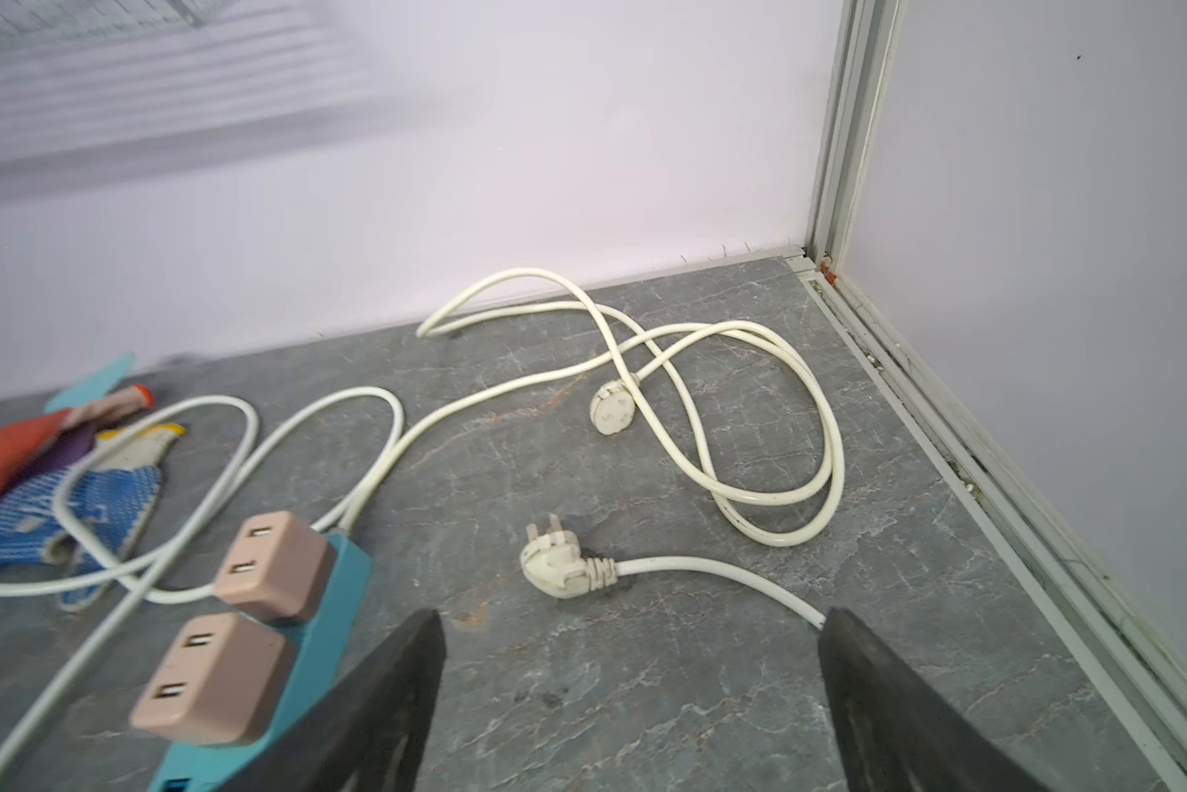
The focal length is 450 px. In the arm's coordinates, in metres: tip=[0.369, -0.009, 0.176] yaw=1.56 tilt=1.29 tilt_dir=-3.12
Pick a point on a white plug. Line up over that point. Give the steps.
White plug: pixel (559, 570)
Going straight down, the gripper lands at: (673, 771)
Offset right in the image ≈ -0.055 m
Offset up in the image ≈ 0.080 m
Image right, in the arm's axes = (cos(yaw), sin(yaw)) = (cos(1.56), sin(1.56)) = (0.011, 1.000)
Image up, in the arm's axes = (-sin(yaw), cos(yaw)) = (-1.000, 0.011)
Move = offset right * image right + offset up * image up = -0.055 * (0.011, 1.000) + 0.080 * (-1.000, 0.011) = (-0.081, -0.054) m
Target = tip + move = (0.369, -0.009) + (-0.081, -0.054) = (0.288, -0.063) m
Length of the move = sqrt((-0.081)^2 + (-0.054)^2) = 0.097 m
Already lined up (within 0.02 m)? 0.097 >= 0.02, so no
